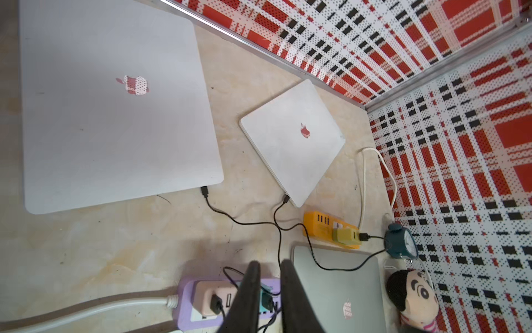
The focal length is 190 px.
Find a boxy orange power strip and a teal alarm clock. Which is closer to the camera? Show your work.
Boxy orange power strip: pixel (322, 224), depth ≈ 39.5 cm
Teal alarm clock: pixel (398, 237), depth ≈ 55.0 cm
Compare the depths: 39.5 < 55.0
Closer: boxy orange power strip
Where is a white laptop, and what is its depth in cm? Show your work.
Position in the image: (292, 132)
Endpoints: (272, 99), (322, 175)
Apparent span = √((322 − 272)² + (175 − 99)²) = 91 px
Physical span ≈ 21.1 cm
Distance = focal length × physical span ÷ apparent span = 190 × 21.1 ÷ 91 = 44.1 cm
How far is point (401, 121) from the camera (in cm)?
72.3
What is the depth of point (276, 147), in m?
0.403
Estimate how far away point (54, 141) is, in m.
0.210
